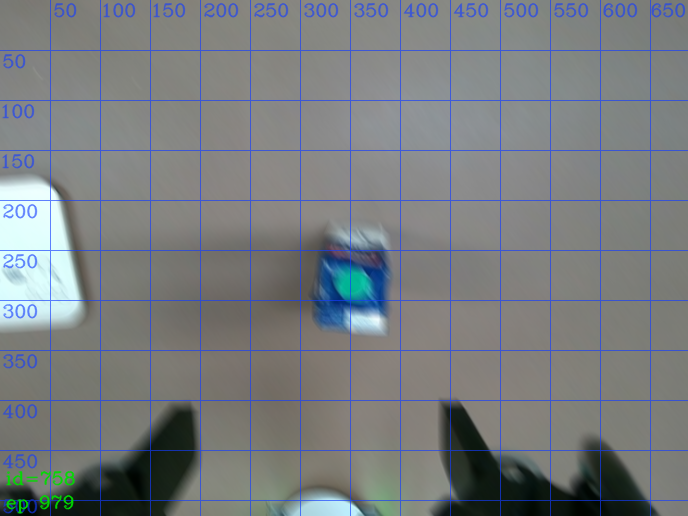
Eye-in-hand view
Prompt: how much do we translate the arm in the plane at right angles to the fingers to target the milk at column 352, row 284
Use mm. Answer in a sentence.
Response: The move is 19 millimetres to the right and 7 millimetres up.

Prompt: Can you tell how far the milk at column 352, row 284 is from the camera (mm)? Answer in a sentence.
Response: It's 411 millimetres away.

